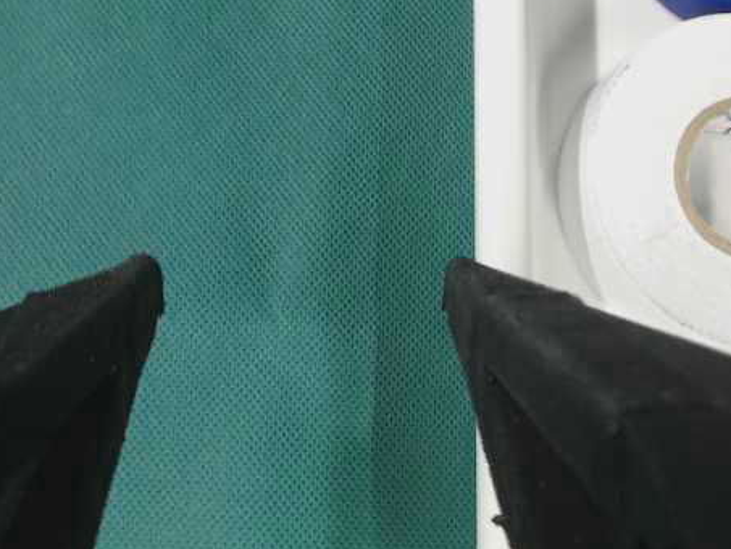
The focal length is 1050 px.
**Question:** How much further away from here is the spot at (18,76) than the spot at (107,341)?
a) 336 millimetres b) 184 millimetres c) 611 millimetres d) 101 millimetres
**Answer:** d) 101 millimetres

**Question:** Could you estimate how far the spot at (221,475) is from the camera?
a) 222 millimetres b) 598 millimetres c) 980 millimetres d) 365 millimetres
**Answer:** a) 222 millimetres

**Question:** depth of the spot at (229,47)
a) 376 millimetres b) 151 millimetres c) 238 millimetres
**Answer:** c) 238 millimetres

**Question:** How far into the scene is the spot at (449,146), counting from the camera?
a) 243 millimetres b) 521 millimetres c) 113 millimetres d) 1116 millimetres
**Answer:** a) 243 millimetres

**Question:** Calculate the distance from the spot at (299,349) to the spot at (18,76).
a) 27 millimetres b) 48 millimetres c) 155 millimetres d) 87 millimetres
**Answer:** d) 87 millimetres

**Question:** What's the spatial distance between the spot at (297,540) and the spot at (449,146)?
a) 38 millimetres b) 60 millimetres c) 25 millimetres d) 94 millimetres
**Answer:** d) 94 millimetres

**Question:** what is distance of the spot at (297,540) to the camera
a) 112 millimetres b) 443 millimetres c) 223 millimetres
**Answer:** c) 223 millimetres

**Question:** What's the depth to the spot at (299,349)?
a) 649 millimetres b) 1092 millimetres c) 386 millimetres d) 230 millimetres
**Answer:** d) 230 millimetres

